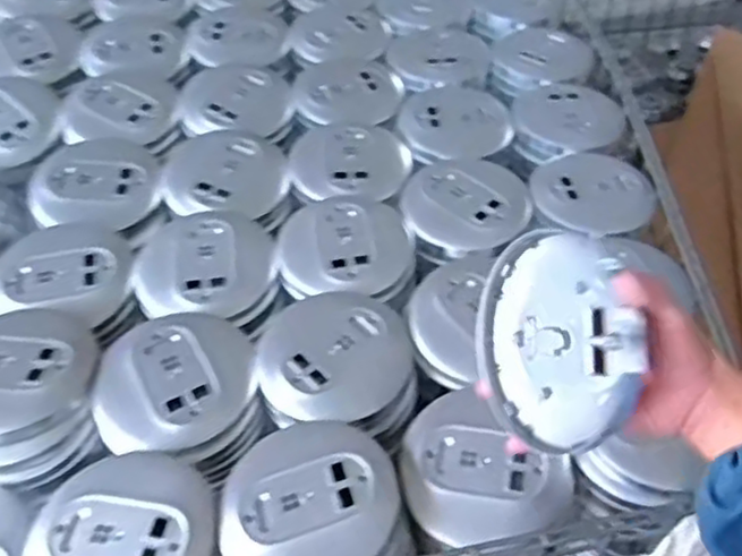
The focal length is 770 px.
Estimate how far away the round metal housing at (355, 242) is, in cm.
78.7
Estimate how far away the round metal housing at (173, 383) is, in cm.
67.9
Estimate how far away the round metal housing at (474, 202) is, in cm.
84.0
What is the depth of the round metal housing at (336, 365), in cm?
69.8
